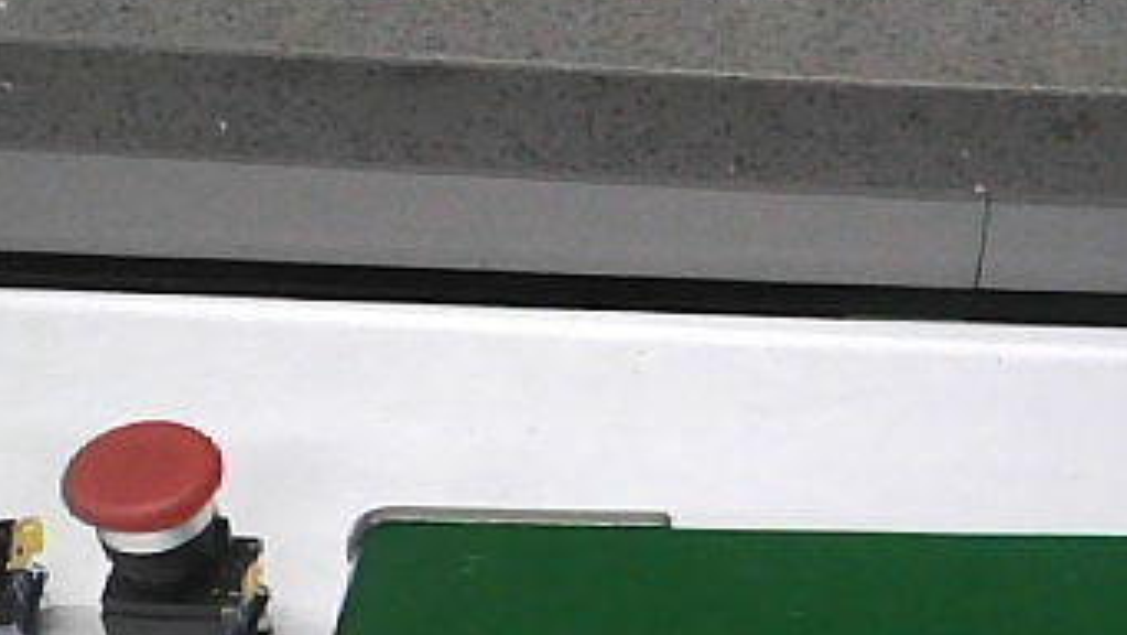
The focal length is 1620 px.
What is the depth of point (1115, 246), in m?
0.577
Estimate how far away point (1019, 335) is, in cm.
58.6
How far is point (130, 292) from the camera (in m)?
0.589
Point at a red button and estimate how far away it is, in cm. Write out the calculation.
Pixel: (143, 477)
Edge pixels: (64, 477), (223, 477)
Size in the image = 223 − 64 = 159 px
Actual size ≈ 3.8 cm
Depth = focal length × actual size ÷ size in the image = 1620 × 3.8 ÷ 159 = 38.7 cm
